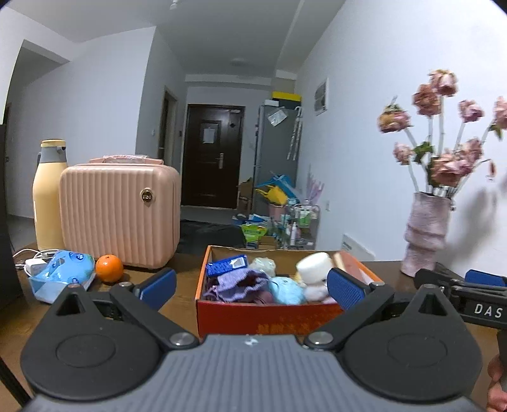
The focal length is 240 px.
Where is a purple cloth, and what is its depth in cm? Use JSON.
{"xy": [234, 285], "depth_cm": 34.8}
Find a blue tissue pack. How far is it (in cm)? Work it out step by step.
Pixel: (217, 268)
Opposite edges: (206, 271), (247, 260)
Apparent span = sqrt((247 - 206)^2 + (271 - 260)^2) = 42 px
Actual span: about 7.2 cm
Depth = focal length * actual span / apparent span = 240 * 7.2 / 42 = 41.1 cm
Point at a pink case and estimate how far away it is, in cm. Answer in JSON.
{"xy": [120, 209], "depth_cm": 45.9}
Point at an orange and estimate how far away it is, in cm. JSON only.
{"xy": [108, 266], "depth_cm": 41.1}
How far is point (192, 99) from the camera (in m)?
4.389
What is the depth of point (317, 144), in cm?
229.2
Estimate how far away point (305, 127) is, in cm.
274.0
